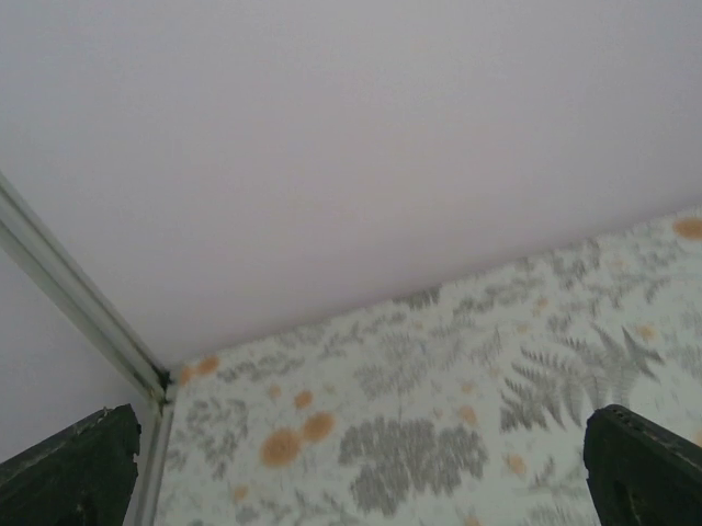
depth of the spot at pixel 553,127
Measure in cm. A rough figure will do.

Approximately 46 cm.

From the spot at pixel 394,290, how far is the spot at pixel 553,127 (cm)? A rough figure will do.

They're about 24 cm apart.

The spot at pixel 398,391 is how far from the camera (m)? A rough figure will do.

That's 0.46 m.

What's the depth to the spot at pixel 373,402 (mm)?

It's 460 mm away.

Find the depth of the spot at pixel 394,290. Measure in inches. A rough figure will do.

The camera is 22 in from the spot at pixel 394,290.

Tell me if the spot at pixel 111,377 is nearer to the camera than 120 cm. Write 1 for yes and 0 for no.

1

